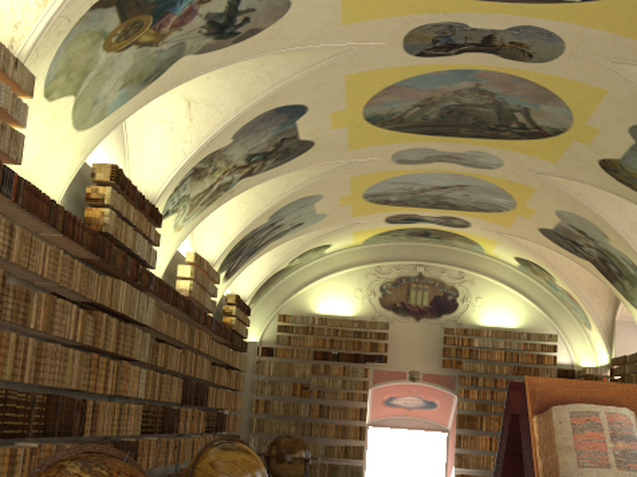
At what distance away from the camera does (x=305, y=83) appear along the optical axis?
19.0 meters

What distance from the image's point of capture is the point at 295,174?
1025 inches

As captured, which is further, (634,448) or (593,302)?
(593,302)

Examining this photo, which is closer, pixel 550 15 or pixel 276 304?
pixel 550 15

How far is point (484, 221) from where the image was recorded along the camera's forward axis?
32.3 meters

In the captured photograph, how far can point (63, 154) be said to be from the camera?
1462cm

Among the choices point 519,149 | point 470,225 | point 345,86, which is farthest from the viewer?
point 470,225

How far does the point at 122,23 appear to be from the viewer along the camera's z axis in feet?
43.6

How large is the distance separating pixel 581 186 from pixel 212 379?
30.7ft

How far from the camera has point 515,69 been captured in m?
19.0

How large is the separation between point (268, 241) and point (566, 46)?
46.9 ft

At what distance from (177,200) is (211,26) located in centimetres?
640

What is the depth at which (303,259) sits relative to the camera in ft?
120

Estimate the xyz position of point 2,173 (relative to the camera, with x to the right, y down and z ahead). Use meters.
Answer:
(-2.96, -0.61, 11.09)

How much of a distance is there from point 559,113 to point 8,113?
1214cm

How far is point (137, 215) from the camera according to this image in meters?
17.5

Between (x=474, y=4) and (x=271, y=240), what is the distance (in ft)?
49.5

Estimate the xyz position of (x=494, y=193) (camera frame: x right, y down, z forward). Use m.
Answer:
(4.22, -1.09, 28.59)

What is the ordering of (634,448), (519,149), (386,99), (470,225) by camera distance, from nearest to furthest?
(634,448)
(386,99)
(519,149)
(470,225)

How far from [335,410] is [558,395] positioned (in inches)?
1178

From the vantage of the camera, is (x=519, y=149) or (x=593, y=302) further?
(x=593, y=302)

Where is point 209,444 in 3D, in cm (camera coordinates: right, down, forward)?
(-117, 221, 1295)

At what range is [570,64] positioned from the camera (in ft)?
60.1
